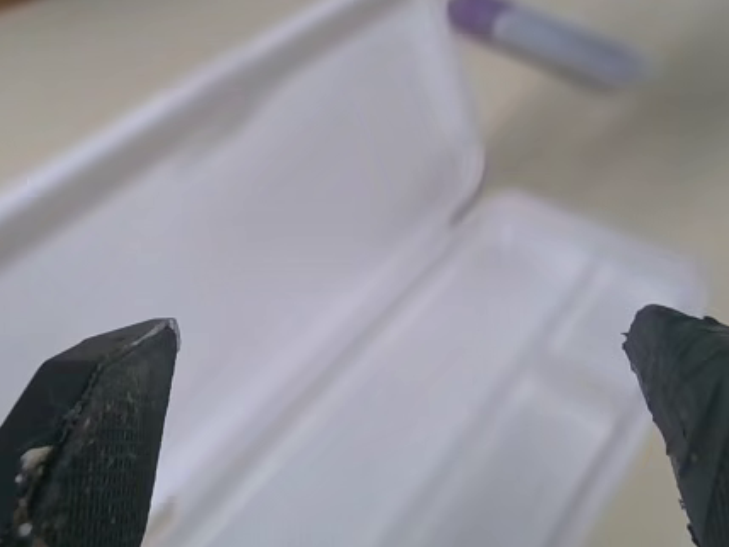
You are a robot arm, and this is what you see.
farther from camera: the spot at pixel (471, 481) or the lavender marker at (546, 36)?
It would be the lavender marker at (546, 36).
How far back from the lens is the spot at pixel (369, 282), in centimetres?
24.9 centimetres from the camera.
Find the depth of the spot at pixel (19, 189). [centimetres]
Maybe 15.2 centimetres.
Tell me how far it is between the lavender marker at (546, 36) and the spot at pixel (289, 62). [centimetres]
Roughly 21.6 centimetres in a straight line.
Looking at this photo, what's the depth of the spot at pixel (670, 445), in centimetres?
Close to 9.1 centimetres.
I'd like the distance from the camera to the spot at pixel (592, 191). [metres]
Somewhere near 0.277 metres.
